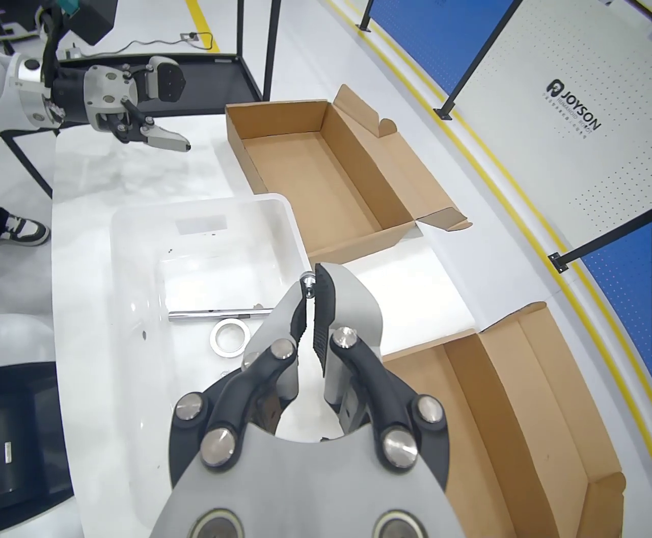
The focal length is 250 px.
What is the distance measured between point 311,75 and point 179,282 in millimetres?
1803

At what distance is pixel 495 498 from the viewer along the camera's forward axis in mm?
315

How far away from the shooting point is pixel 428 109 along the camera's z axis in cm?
173.3

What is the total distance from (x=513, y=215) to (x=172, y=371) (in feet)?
6.12

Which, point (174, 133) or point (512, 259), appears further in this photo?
point (512, 259)

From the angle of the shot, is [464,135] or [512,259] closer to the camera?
[512,259]

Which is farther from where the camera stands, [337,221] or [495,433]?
[337,221]

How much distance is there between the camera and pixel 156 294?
0.32m

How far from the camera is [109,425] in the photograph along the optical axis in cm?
25.2

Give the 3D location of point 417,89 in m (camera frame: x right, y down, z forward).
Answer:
(0.731, -1.361, 1.773)

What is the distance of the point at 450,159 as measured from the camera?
1.56m

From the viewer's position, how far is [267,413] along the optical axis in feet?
0.26

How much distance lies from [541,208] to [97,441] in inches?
80.79

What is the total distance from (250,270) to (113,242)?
164 mm

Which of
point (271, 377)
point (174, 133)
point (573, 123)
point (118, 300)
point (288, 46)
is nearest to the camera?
point (271, 377)

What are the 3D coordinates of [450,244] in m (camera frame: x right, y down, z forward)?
(0.661, -0.130, 1.245)

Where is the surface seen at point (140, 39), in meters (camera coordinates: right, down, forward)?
(-1.047, -1.365, 1.312)

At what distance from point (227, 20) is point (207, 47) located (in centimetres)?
47.1

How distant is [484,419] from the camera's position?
0.34 m

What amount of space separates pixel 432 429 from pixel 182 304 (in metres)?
0.33

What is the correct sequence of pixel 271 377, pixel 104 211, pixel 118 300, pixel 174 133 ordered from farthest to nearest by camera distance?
pixel 104 211 > pixel 174 133 > pixel 118 300 > pixel 271 377

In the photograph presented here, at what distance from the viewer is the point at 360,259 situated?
0.43 meters

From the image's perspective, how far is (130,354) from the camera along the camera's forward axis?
22.7 centimetres
